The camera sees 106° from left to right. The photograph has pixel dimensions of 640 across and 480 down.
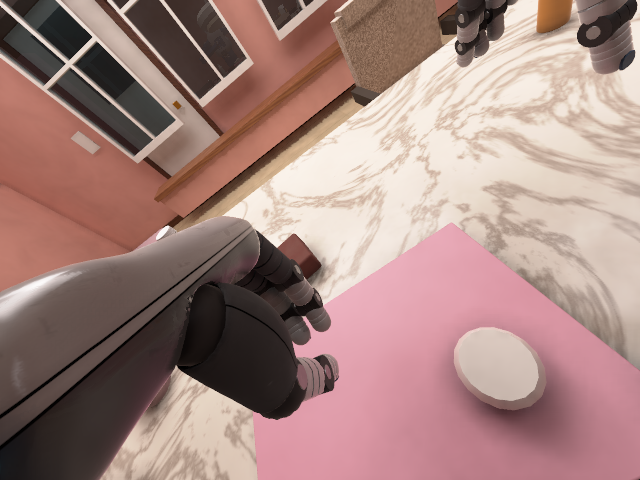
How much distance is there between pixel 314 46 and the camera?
2.81 metres

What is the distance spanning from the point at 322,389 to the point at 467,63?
43.2 cm

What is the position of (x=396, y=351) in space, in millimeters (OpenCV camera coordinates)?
(105, 153, 334)

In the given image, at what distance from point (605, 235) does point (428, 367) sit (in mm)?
278

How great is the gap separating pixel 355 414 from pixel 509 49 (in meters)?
0.89

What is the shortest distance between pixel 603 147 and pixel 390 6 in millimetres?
1370

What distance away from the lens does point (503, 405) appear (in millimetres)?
225

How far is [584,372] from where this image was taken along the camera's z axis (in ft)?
0.78

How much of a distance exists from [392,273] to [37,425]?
0.40m

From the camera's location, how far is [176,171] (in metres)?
3.17

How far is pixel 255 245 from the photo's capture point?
15.3cm

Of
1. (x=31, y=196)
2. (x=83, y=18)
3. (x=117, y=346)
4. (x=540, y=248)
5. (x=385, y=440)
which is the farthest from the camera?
(x=31, y=196)

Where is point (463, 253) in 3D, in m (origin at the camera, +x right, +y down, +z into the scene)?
(0.215, 0.020, 0.364)

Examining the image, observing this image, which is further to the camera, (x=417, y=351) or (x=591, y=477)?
(x=417, y=351)

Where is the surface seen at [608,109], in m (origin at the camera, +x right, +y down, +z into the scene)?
(0.471, -0.213, 0.397)

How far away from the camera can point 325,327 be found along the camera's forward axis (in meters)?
0.23

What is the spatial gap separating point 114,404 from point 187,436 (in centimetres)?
54.4

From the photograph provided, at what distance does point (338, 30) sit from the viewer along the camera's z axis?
1.24 meters

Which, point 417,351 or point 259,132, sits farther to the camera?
point 259,132

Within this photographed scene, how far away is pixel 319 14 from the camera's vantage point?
2.65 m

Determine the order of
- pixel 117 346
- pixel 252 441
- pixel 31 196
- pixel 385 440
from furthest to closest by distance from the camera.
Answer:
pixel 31 196 > pixel 252 441 > pixel 385 440 > pixel 117 346

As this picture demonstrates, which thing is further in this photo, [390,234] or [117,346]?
[390,234]

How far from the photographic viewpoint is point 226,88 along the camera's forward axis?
9.211 feet
